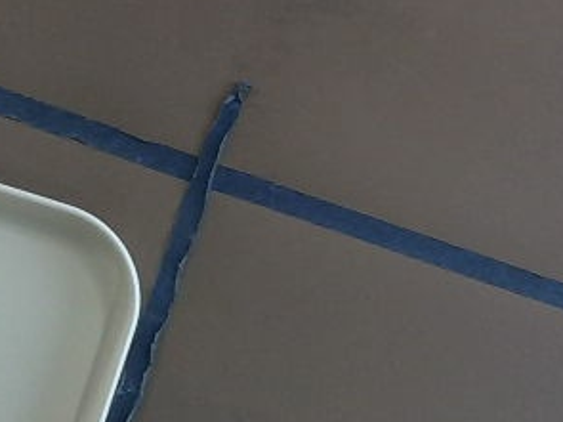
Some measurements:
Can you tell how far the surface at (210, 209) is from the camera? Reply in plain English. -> It's roughly 0.333 metres from the lens.
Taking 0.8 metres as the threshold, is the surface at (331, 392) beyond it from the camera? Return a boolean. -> False
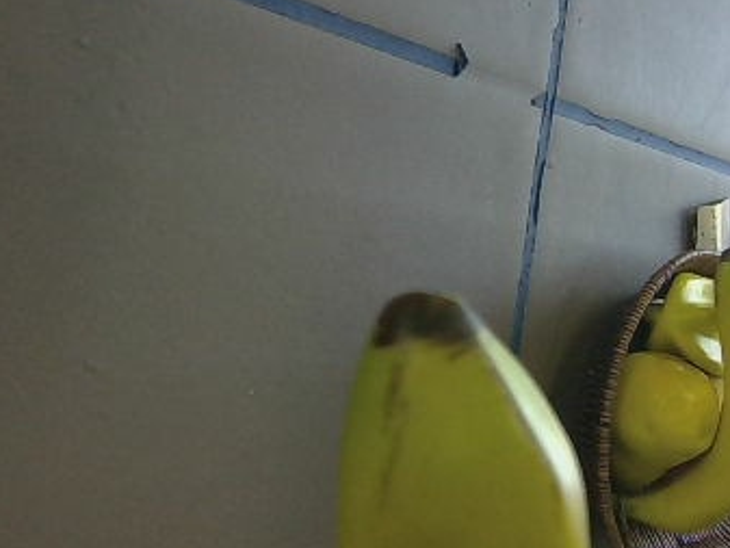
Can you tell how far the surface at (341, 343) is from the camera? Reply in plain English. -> It's roughly 0.503 metres from the lens.
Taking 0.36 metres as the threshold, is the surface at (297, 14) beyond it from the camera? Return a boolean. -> True
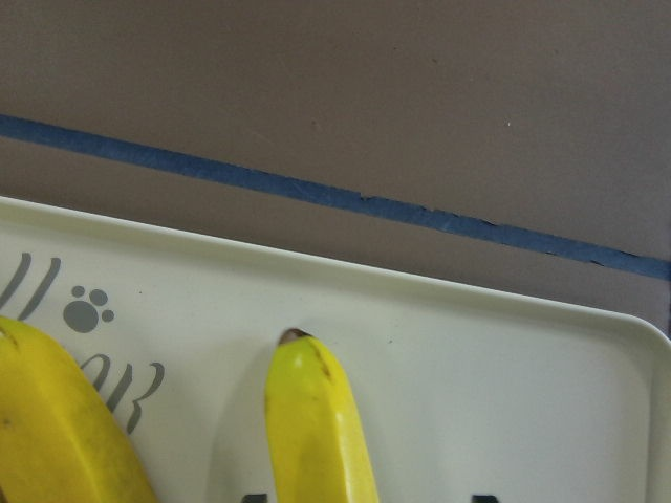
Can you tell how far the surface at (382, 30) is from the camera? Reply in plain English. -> It's roughly 0.245 metres from the lens.
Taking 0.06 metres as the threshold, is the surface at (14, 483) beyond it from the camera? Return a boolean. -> True
